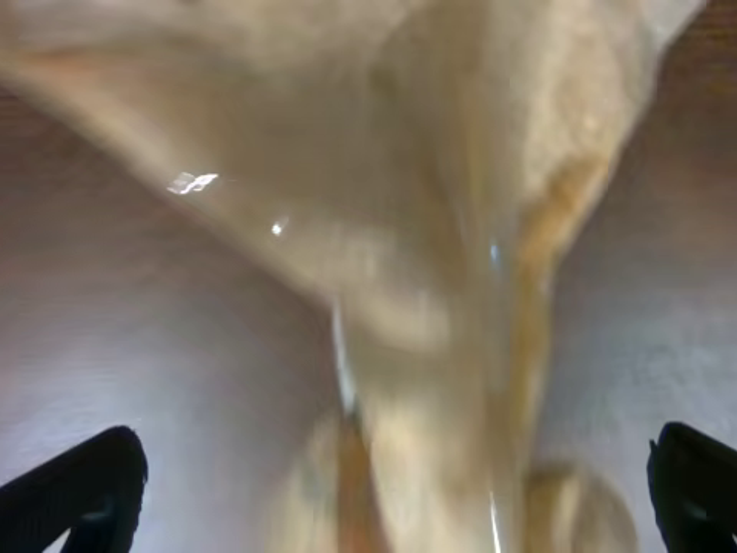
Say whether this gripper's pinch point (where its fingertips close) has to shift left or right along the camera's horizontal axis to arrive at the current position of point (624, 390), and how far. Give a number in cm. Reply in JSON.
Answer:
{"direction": "right", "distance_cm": 7.1}

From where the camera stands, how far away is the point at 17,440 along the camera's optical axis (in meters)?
0.151

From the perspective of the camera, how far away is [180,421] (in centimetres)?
14.9

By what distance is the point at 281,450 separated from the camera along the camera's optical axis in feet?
0.499

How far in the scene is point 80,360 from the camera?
143 millimetres

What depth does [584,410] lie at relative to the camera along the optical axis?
0.148 metres

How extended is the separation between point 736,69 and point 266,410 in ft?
0.515

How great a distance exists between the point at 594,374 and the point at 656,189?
5.6 centimetres

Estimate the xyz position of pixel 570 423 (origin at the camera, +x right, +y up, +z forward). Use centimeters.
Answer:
(6.3, -4.6, 15.0)

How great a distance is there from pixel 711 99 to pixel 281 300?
0.411 ft

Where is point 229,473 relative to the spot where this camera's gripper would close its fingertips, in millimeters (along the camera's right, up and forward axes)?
(-49, -26, 60)

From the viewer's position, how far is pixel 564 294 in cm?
13.8

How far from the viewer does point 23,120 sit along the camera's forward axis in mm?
125

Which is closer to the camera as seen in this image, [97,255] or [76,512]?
[76,512]

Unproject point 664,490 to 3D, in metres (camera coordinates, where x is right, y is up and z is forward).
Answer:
(0.055, -0.040, 0.087)

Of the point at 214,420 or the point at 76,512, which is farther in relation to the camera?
the point at 214,420

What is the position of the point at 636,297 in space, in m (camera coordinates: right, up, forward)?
(0.078, -0.006, 0.138)

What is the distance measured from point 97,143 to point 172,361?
0.060 metres

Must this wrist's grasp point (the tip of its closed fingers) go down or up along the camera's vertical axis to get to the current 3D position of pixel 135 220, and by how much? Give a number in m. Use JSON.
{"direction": "up", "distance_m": 0.048}

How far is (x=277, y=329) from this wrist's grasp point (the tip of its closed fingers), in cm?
5.9

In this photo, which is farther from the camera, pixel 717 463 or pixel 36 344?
pixel 36 344

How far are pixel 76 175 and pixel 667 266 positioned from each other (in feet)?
0.520

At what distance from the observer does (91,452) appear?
0.084 meters

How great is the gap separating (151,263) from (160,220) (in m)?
0.012

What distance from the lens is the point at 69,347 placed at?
142 millimetres
